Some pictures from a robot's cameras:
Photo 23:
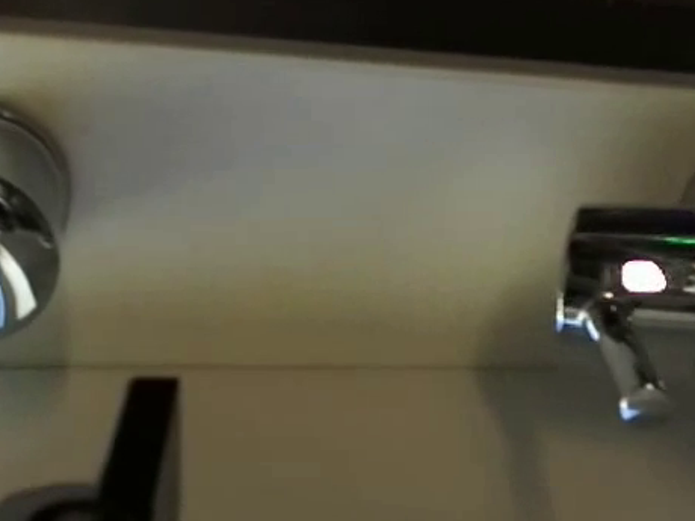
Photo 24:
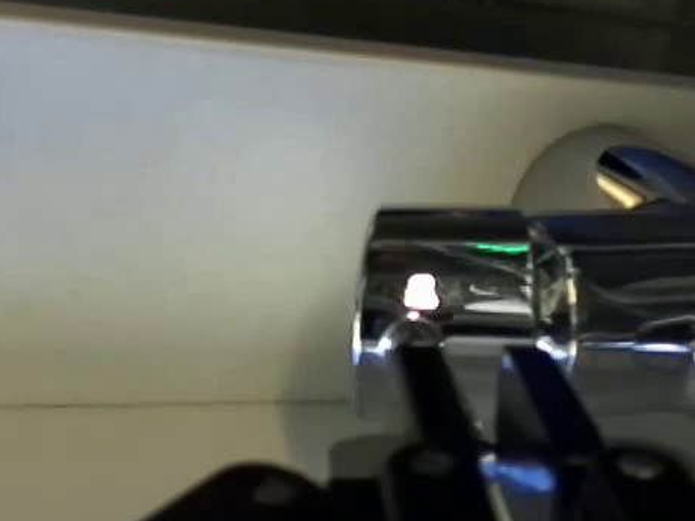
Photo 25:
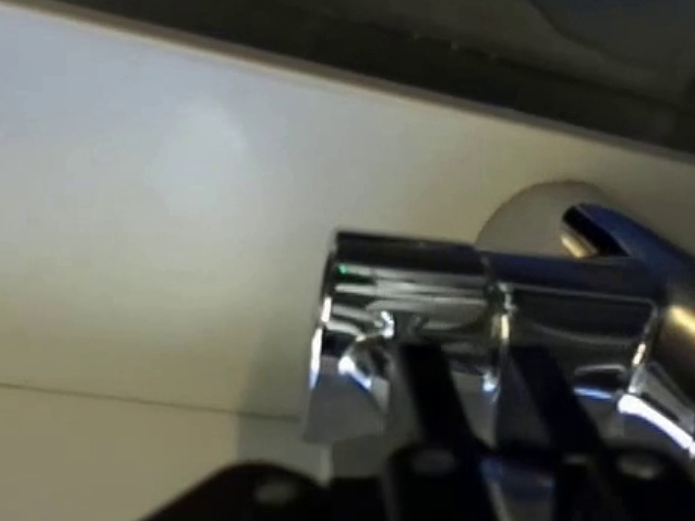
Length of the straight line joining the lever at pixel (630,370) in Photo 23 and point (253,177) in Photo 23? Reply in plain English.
The segment joining the lever at pixel (630,370) in Photo 23 and point (253,177) in Photo 23 has a length of 12.2 centimeters.

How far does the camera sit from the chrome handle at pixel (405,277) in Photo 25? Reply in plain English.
Judging by eye, the chrome handle at pixel (405,277) in Photo 25 is 23.0 centimeters from the camera.

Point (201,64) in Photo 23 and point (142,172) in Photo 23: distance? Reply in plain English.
The Euclidean distance from point (201,64) in Photo 23 to point (142,172) in Photo 23 measures 3.4 centimeters.

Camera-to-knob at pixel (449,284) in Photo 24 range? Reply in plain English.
The range from the camera to the knob at pixel (449,284) in Photo 24 is 22.7 centimeters.

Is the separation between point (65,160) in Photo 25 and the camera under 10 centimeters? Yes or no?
No

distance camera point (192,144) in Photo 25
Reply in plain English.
The camera sees point (192,144) in Photo 25 at a depth of 27.6 centimeters.

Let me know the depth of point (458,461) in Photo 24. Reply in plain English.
Measured from the camera, point (458,461) in Photo 24 is 13.1 centimeters away.

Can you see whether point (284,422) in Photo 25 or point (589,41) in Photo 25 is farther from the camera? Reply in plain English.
Comparing point (284,422) in Photo 25 with point (589,41) in Photo 25, the object at greater depth is point (589,41) in Photo 25.

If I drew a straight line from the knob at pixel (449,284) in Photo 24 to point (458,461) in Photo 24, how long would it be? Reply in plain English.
The direct distance between the knob at pixel (449,284) in Photo 24 and point (458,461) in Photo 24 works out to 9.8 centimeters.

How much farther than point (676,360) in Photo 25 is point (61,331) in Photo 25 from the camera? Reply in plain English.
Relative to the camera, point (61,331) in Photo 25 is deeper than point (676,360) in Photo 25 by 3.8 centimeters.

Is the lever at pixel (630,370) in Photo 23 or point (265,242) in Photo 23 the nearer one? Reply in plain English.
From the camera's viewpoint, the closer of the lever at pixel (630,370) in Photo 23 and point (265,242) in Photo 23 is the lever at pixel (630,370) in Photo 23.

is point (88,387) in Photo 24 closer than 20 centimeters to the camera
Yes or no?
No

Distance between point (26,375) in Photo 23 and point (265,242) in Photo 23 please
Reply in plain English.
The straight-line distance between point (26,375) in Photo 23 and point (265,242) in Photo 23 is 7.9 centimeters.

